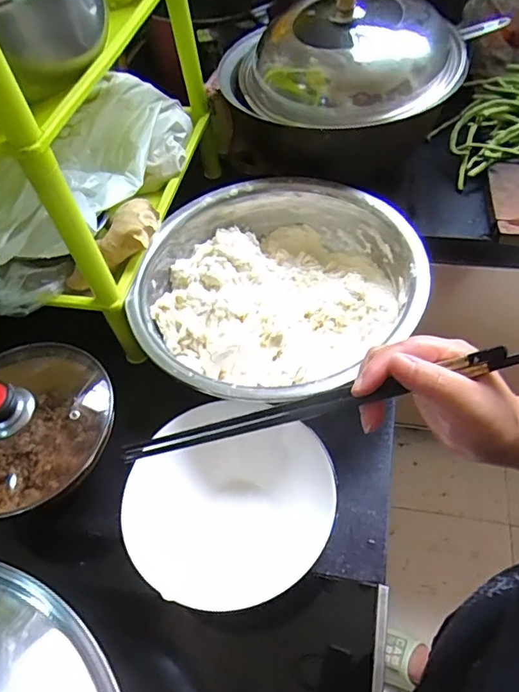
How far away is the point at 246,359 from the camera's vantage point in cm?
56.7

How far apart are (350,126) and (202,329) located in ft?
1.04

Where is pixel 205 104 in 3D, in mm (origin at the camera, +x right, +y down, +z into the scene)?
(-85, -383, 797)

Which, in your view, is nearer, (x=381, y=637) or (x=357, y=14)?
(x=381, y=637)

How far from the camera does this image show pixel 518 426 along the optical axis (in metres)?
0.30

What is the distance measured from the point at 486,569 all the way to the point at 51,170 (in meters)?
1.25

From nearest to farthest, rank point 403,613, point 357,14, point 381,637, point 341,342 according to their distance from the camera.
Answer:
point 381,637
point 341,342
point 357,14
point 403,613

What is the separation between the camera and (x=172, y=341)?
58.0cm

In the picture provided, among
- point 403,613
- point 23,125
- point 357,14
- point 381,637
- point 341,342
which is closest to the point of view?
point 23,125

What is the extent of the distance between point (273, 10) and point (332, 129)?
0.40m

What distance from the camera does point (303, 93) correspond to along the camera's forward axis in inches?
27.53

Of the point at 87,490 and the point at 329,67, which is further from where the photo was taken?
the point at 329,67

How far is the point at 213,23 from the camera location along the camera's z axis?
87.5cm

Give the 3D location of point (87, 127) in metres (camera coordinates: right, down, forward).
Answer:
(-0.239, -0.305, 0.705)

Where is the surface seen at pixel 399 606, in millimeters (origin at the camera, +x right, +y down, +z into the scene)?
(332, 616, 1171)

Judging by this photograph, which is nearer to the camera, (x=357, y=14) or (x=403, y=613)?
(x=357, y=14)

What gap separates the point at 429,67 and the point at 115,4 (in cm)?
42.7

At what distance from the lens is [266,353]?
1.903ft

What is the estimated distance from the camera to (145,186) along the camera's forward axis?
0.71 metres

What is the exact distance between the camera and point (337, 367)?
60.0 centimetres

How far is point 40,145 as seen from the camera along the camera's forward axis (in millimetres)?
412

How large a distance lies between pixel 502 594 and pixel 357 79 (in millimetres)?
634

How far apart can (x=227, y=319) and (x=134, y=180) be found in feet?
0.76
